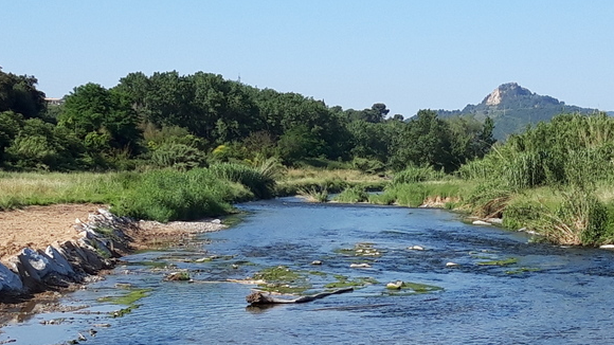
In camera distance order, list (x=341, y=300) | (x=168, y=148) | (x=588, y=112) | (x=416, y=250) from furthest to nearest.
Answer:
(x=168, y=148) → (x=588, y=112) → (x=416, y=250) → (x=341, y=300)

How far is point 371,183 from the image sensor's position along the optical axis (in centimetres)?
6990

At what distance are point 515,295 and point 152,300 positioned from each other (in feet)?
18.6

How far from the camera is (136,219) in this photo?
30.5 metres

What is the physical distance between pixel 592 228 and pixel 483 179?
16.3 meters

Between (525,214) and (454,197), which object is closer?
(525,214)

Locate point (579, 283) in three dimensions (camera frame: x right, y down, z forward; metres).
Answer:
(4.80, 1.94, 17.69)

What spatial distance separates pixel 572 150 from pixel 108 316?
78.8 ft

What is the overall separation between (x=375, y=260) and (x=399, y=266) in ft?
3.61

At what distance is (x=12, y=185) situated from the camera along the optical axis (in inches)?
1278

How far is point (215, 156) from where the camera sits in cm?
6972

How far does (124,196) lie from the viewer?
3226 centimetres

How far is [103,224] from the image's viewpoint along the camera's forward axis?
24391 mm

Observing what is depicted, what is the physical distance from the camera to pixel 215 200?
126 ft

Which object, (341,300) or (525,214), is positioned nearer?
(341,300)

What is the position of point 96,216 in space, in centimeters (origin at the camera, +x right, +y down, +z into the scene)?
(-510, 109, 2516)

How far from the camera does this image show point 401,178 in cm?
6195

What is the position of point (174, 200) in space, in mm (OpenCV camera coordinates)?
(-4329, 936, 33714)

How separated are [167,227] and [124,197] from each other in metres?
2.12

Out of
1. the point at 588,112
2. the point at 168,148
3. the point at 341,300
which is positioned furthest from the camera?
the point at 168,148

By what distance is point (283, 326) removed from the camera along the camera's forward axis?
1283cm

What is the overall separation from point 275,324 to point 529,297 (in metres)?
4.75

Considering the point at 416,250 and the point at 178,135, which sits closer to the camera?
the point at 416,250
